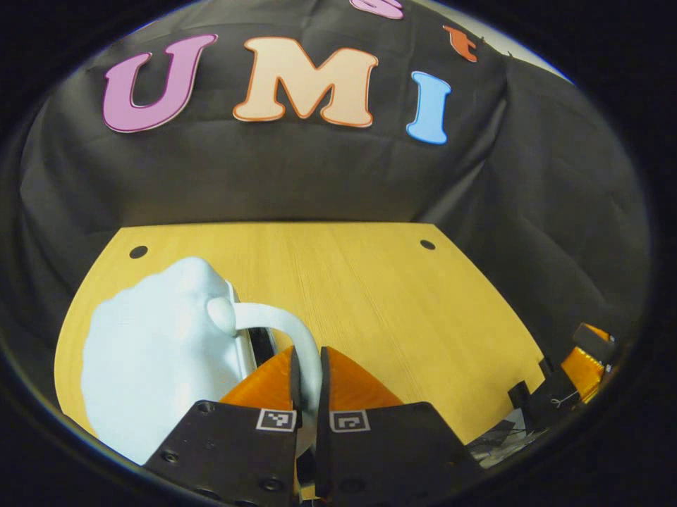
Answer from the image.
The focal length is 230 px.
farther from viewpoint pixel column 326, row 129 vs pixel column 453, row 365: pixel column 326, row 129
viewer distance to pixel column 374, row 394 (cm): 8.2
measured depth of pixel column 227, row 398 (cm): 6.9
